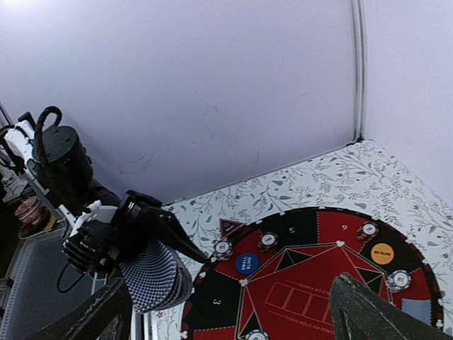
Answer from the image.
(1) If this photo were flipped vertically, which side would the round orange chip @ (x=382, y=253) be on, left or right?
Solution: right
(2) To give the round orange chip @ (x=382, y=253) more sideways clearance from the round blue chip @ (x=248, y=263), which way should the round orange chip @ (x=382, y=253) be slid in the image, right or left?
Solution: right
(3) Sideways bump of the round blue chip @ (x=248, y=263) with the gripper: trailing edge is right or left, camera view?
Solution: left
